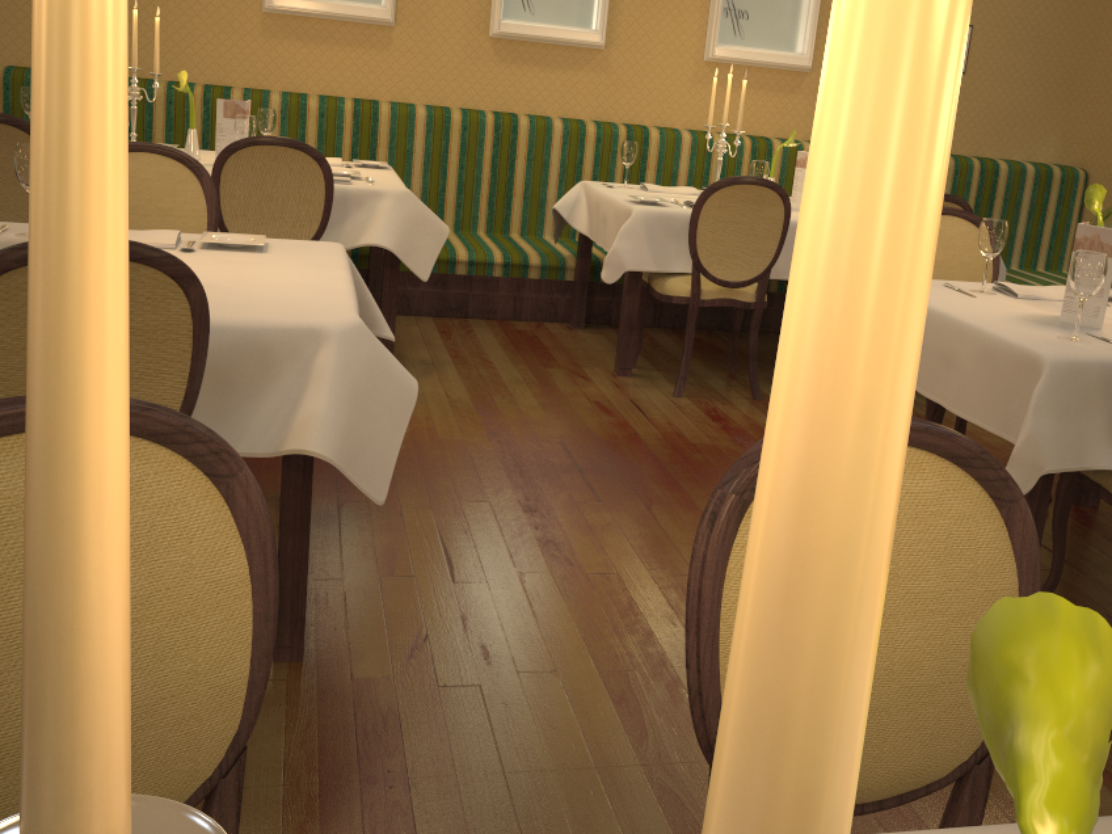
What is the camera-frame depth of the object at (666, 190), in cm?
577.9
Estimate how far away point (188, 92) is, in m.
4.877
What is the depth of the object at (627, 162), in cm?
575.1
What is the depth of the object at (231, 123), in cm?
491.9
